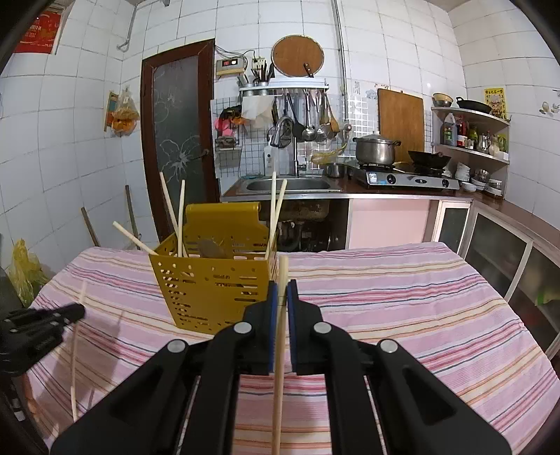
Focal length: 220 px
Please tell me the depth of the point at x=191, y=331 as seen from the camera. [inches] 10.7 inches.
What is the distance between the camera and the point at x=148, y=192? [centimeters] 155.9 centimeters.
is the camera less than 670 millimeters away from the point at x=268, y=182 Nope.
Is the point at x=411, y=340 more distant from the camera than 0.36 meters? Nope.
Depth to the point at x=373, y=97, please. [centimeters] 127.1 centimeters.
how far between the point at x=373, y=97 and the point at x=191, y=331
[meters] 1.717 meters.
